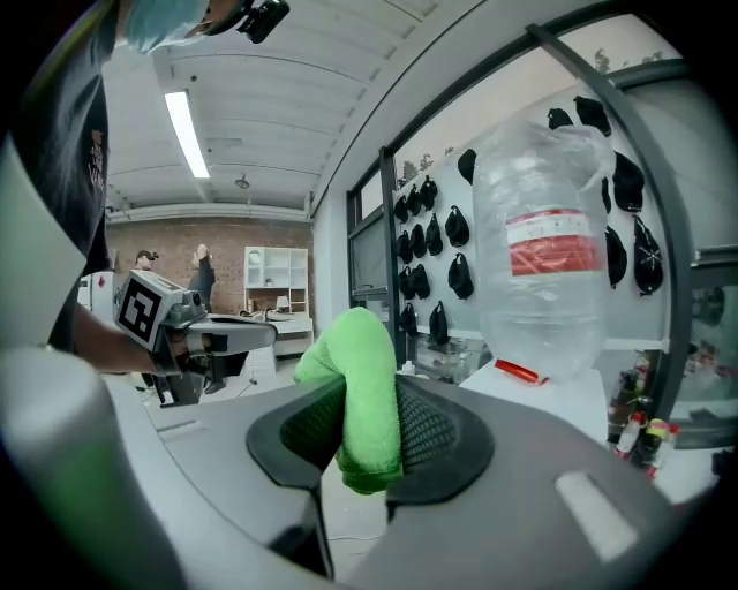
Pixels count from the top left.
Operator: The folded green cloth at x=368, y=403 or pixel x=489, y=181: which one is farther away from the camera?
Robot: pixel x=489, y=181
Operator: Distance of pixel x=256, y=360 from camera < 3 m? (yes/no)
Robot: yes
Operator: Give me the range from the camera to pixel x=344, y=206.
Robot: roughly 2.283 m
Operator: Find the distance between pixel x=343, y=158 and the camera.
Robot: roughly 1.662 m
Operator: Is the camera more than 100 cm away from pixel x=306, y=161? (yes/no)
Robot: yes
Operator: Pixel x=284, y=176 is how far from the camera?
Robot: roughly 2.139 m
